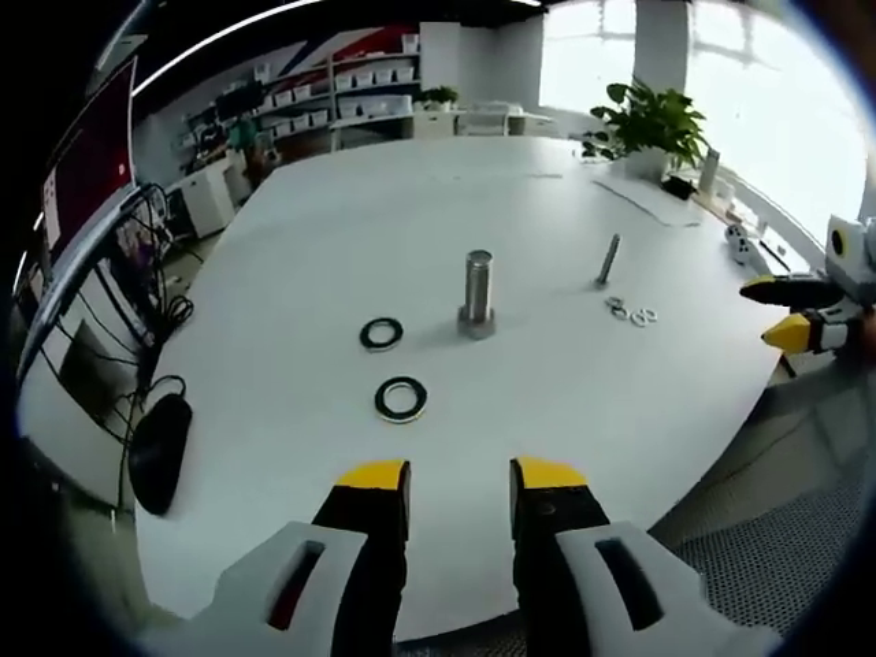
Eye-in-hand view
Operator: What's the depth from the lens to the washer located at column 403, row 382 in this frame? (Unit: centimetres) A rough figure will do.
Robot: 20 centimetres
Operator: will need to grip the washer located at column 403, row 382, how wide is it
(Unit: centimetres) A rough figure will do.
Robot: 4 centimetres
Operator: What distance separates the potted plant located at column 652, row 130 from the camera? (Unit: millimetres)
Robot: 573 millimetres
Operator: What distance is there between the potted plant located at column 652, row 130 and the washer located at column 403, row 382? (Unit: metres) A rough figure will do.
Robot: 1.00 metres
